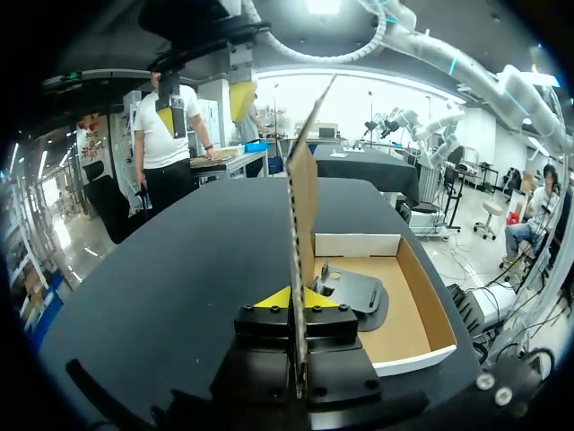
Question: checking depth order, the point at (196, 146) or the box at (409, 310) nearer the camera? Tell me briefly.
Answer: the box at (409, 310)

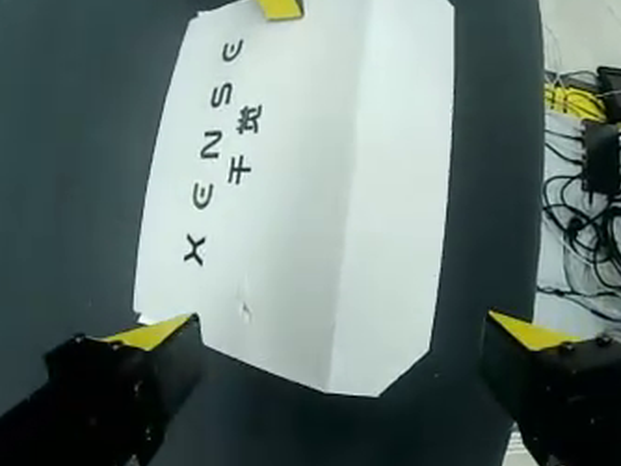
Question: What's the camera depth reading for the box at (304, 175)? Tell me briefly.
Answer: That's 15.9 centimeters.

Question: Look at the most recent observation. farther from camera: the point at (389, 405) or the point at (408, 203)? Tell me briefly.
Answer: The point at (389, 405), it's more distant.

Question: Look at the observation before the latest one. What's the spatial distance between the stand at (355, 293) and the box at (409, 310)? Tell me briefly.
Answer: My estimate is 9.5 centimeters.

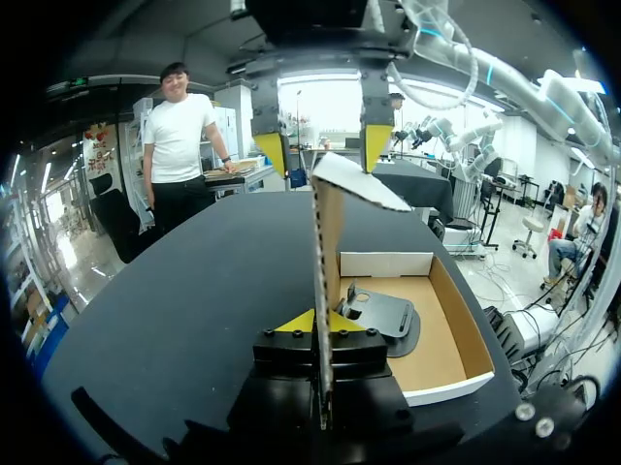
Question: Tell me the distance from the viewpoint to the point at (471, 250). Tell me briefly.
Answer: It's roughly 147.5 centimeters from the lens.

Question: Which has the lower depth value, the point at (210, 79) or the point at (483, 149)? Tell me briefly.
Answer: That's the point at (483, 149).

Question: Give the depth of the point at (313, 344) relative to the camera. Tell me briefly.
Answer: Estimated at 7.5 centimeters.

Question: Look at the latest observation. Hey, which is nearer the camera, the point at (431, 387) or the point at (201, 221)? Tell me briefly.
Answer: the point at (431, 387)

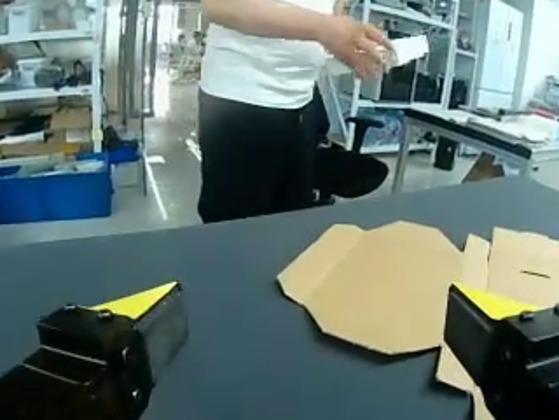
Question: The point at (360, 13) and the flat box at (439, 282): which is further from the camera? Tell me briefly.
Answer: It would be the point at (360, 13).

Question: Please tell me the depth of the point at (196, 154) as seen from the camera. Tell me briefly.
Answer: I'd estimate 316.6 centimeters.

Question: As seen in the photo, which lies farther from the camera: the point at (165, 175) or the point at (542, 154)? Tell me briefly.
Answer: It's the point at (165, 175).

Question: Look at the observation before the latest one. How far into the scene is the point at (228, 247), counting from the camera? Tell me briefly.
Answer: 39.8 centimeters, roughly.

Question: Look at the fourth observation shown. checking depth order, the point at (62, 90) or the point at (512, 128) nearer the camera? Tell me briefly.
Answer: The point at (512, 128), it seems.

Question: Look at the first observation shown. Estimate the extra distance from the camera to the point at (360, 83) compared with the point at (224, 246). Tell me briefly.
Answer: That's about 296.9 centimeters.

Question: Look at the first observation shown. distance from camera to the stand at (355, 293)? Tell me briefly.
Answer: The depth is 17.5 centimeters.

